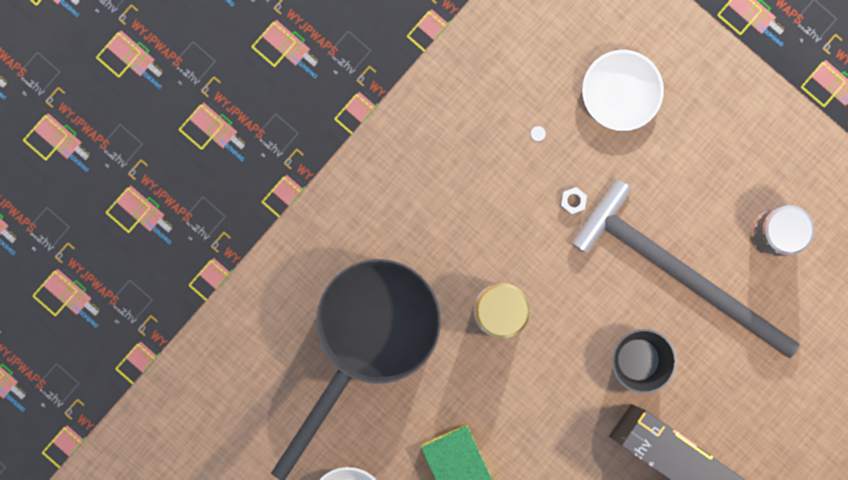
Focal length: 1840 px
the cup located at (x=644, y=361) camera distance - 259 cm
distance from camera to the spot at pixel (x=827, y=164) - 261 cm
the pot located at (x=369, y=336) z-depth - 260 cm
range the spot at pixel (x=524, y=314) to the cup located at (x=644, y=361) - 21 cm
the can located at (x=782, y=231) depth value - 248 cm
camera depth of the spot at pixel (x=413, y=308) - 260 cm
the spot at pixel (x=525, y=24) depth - 262 cm
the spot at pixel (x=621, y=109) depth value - 261 cm
